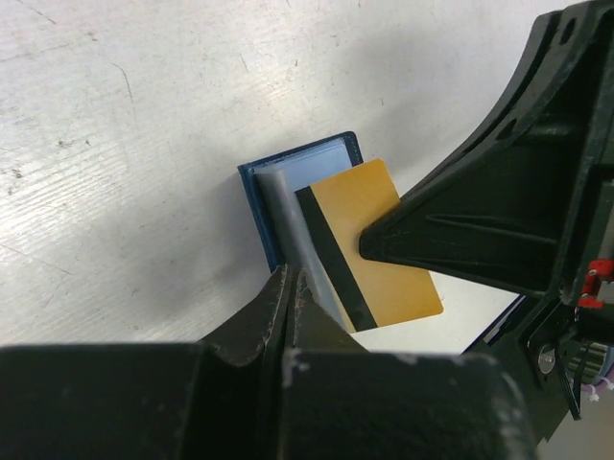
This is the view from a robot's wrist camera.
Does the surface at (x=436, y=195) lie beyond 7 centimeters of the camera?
yes
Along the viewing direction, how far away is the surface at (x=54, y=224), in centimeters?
18.2 centimeters
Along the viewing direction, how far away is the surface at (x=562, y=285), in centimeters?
13.9 centimeters
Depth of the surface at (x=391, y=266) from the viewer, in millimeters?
181 millimeters
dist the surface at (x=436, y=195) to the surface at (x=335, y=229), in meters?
0.048 meters
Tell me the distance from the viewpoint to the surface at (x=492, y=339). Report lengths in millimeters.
353 millimeters
